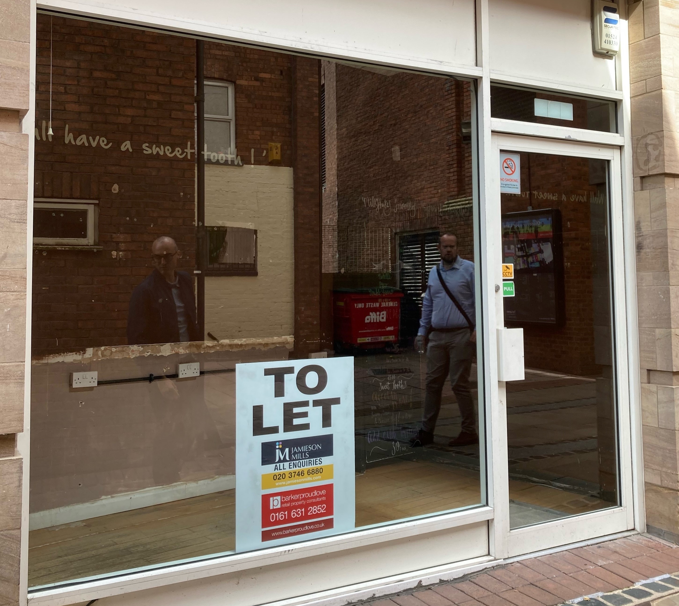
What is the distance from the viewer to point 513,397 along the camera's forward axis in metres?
4.27

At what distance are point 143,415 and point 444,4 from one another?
10.8 ft

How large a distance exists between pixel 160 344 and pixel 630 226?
3.32m

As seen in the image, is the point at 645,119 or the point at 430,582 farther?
the point at 645,119

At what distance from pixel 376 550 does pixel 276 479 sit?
728 millimetres

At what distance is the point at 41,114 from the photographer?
3.70m

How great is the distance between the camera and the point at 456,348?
4.57 metres

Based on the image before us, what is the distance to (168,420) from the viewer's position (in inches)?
185

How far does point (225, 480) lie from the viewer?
4258 millimetres

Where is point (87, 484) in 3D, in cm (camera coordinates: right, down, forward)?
(-167, 121, 447)

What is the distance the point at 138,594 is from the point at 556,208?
349 cm

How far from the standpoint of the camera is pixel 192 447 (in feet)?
15.5

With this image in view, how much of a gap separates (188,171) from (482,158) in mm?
1911

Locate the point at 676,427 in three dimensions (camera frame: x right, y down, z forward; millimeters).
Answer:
(2216, 818, 4422)

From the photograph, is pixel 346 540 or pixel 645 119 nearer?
pixel 346 540

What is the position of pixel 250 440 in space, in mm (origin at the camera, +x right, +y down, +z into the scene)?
(-475, 728, 3572)

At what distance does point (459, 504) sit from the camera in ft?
13.7

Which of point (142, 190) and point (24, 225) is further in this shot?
point (142, 190)

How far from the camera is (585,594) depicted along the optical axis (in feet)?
12.0

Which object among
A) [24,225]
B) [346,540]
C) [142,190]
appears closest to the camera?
[24,225]

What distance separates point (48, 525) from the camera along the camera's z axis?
165 inches

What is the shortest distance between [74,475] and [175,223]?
70.5 inches

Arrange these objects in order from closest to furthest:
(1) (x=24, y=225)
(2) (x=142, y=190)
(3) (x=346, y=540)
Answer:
(1) (x=24, y=225), (3) (x=346, y=540), (2) (x=142, y=190)
